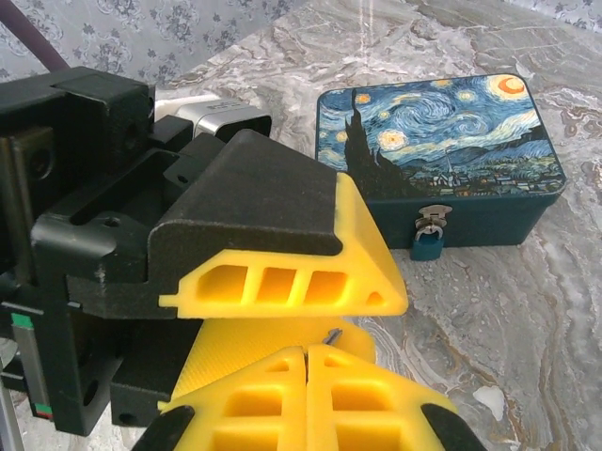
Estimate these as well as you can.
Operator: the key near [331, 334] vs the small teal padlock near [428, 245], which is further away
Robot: small teal padlock
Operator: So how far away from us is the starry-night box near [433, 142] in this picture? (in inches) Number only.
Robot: 11
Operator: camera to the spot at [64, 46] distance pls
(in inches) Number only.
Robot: 19
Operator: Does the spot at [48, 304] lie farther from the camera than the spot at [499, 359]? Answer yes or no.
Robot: No
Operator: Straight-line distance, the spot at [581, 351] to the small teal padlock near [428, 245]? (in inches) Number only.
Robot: 5
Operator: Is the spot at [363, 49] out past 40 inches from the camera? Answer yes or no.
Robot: No
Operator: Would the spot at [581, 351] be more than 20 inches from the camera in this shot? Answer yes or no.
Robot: No
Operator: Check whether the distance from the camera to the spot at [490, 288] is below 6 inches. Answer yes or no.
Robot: No
